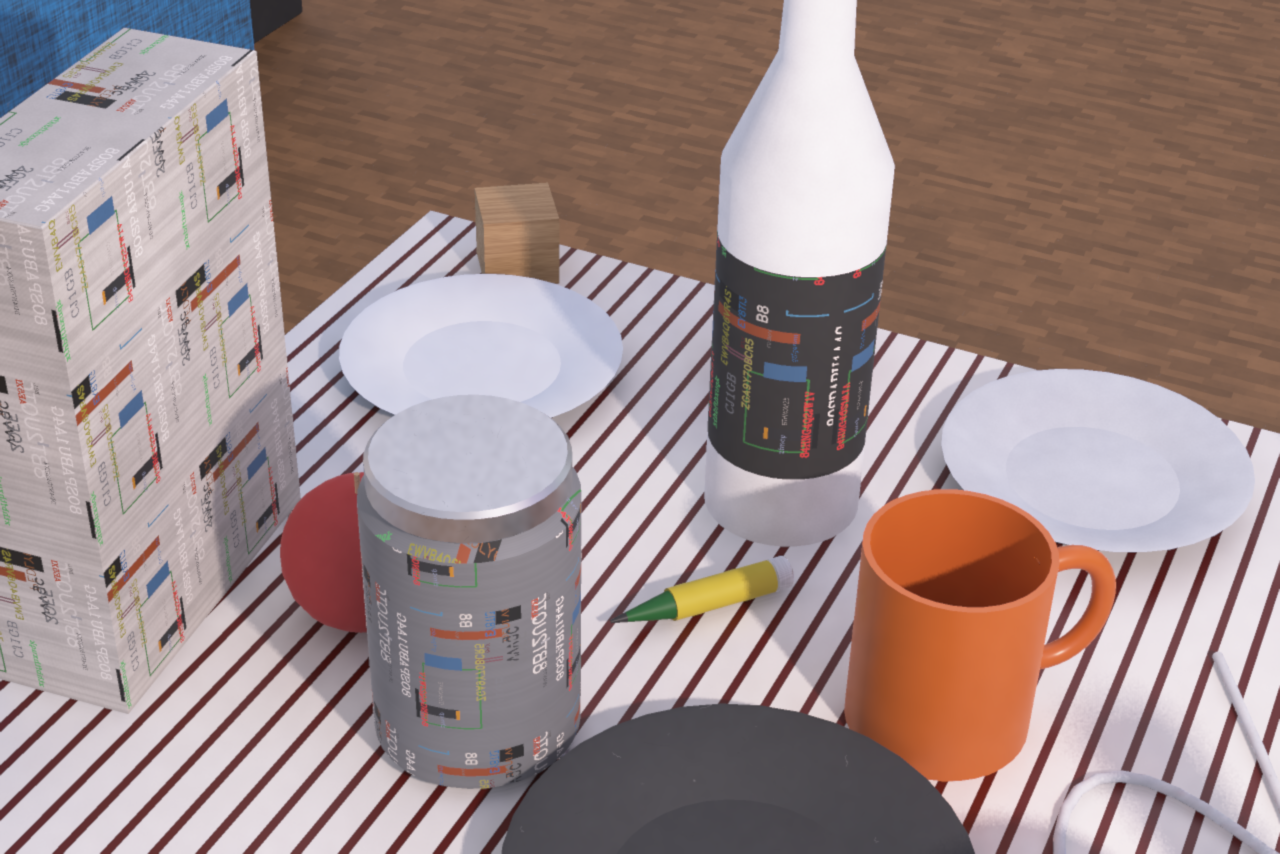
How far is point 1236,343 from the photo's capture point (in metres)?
2.471

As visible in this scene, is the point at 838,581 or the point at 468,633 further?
the point at 838,581

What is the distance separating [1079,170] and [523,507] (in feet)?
7.374

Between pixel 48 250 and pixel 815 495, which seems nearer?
pixel 48 250

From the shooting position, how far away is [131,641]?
829 mm

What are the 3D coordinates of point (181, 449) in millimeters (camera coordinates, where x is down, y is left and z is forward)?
(10, 194, 836)

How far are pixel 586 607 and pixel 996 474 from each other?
0.224 metres

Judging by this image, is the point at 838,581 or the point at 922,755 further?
the point at 838,581

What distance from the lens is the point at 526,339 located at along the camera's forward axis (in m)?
1.078

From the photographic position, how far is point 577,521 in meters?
0.763

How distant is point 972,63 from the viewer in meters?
3.124

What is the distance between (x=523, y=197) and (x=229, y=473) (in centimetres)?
31.1

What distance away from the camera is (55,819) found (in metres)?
0.791

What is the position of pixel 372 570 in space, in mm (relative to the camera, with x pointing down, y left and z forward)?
(55, 103, 760)

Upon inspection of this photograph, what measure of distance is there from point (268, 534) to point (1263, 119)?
239.0cm

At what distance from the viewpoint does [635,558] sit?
3.060ft

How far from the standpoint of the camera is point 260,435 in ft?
2.972
